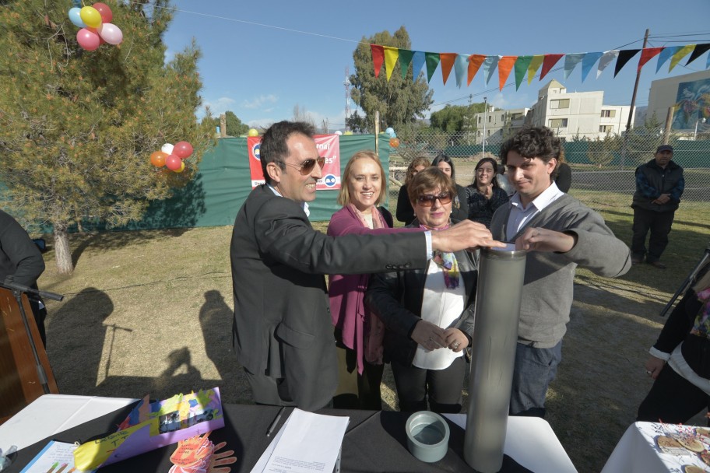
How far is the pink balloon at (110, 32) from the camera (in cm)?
483.2
